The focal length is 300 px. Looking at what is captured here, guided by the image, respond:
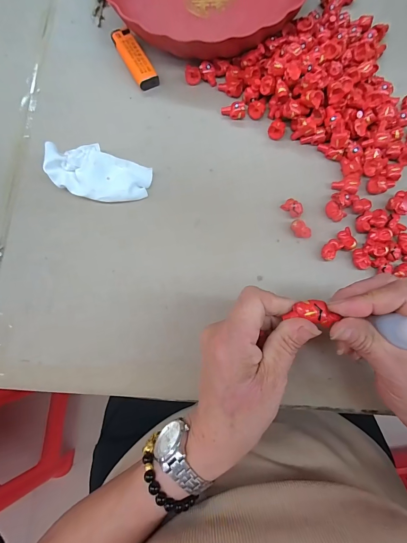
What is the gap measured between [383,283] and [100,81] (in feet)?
1.146

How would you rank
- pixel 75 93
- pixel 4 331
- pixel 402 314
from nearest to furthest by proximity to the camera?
pixel 402 314 < pixel 4 331 < pixel 75 93

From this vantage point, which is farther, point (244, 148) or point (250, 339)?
point (244, 148)

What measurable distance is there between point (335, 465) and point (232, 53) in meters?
0.426

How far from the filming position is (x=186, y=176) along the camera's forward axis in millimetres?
307

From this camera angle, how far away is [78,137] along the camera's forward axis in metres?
0.312

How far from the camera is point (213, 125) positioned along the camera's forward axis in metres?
0.318

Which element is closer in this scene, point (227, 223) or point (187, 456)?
point (187, 456)

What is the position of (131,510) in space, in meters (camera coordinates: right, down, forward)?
(-0.054, 0.178, 0.220)

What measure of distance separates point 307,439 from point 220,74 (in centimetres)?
40.0

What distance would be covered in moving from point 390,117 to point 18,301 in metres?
0.401

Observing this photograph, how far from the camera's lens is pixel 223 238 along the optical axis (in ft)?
0.967

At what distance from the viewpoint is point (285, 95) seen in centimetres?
29.8

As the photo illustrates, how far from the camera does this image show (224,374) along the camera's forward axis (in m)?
0.194

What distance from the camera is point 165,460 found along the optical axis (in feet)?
0.694

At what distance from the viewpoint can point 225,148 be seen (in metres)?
0.313

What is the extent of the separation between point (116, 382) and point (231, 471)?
0.128 meters

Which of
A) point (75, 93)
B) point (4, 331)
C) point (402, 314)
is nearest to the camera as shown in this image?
point (402, 314)

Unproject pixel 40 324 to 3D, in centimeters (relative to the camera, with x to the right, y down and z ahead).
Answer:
(-15.5, 5.0, 28.0)

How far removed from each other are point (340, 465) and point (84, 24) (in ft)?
1.797

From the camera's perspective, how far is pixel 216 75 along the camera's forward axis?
330 mm

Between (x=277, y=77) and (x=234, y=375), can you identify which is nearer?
(x=234, y=375)

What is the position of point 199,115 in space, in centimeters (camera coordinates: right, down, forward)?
(-0.5, -17.0, 32.1)
